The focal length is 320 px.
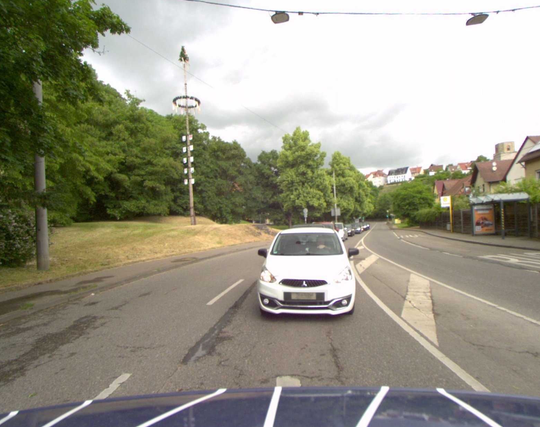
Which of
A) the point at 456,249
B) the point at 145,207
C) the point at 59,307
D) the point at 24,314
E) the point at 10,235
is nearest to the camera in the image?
the point at 24,314

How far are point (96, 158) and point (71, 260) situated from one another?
12.5m

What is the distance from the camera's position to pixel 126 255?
14.8 meters

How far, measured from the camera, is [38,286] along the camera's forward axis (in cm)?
894

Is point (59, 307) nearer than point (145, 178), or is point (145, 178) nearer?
point (59, 307)

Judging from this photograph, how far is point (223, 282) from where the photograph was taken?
9.43m

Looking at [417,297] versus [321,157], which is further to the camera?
[321,157]

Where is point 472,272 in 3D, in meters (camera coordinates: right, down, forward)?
(6.36, 1.86, 9.64)

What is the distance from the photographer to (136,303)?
23.5 feet

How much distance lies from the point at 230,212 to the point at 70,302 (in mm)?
54357

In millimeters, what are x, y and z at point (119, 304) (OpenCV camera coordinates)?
(-3414, 2062, 7188)

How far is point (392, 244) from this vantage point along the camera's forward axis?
21748 millimetres

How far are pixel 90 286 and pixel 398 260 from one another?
11.3m

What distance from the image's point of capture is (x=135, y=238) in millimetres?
21231

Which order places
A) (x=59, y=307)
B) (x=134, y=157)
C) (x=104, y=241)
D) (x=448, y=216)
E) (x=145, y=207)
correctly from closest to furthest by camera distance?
(x=59, y=307), (x=104, y=241), (x=448, y=216), (x=134, y=157), (x=145, y=207)

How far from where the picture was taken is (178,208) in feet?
147

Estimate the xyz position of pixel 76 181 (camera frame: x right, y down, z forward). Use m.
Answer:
(-13.47, -2.17, 22.57)

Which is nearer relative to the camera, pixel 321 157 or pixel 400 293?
pixel 400 293

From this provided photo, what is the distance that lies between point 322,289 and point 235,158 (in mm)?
64763

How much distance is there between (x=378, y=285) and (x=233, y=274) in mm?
4900

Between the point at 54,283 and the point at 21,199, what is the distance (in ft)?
8.87

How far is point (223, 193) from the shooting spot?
7212cm

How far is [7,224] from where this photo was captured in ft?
35.9
